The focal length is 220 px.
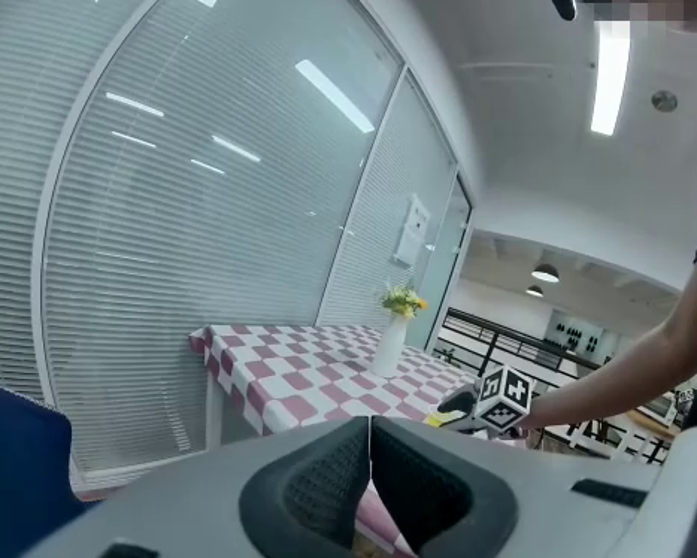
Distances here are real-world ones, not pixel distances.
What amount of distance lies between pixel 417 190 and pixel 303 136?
3.317ft

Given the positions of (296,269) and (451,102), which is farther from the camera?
(451,102)

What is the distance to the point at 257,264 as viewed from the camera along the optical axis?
2.965 feet

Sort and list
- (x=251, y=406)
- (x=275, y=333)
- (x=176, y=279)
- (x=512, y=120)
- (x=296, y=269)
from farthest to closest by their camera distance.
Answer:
1. (x=512, y=120)
2. (x=296, y=269)
3. (x=275, y=333)
4. (x=176, y=279)
5. (x=251, y=406)

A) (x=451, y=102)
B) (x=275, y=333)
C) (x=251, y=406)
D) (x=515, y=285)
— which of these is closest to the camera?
(x=251, y=406)

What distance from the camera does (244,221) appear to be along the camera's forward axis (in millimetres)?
824

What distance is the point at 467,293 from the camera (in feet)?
16.04

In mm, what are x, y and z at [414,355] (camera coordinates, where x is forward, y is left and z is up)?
(1160, -361, -424)

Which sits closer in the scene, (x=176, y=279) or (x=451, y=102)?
(x=176, y=279)

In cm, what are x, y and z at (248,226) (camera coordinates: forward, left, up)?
(84.2, 38.3, 20.7)

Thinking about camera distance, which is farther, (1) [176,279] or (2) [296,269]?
(2) [296,269]

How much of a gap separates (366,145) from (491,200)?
2.48 meters

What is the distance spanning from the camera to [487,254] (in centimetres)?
459.0

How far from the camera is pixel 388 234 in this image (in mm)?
1506

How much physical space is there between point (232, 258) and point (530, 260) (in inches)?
211.23

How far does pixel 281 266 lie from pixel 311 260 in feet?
0.54

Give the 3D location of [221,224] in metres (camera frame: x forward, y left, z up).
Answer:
(0.767, 0.454, 0.201)

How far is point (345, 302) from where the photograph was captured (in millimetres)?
1343

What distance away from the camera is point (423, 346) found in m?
2.71

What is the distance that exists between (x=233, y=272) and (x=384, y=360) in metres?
0.67

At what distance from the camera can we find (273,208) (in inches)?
35.39

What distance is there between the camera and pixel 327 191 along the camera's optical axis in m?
1.07

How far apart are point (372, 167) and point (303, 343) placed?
1.01 m
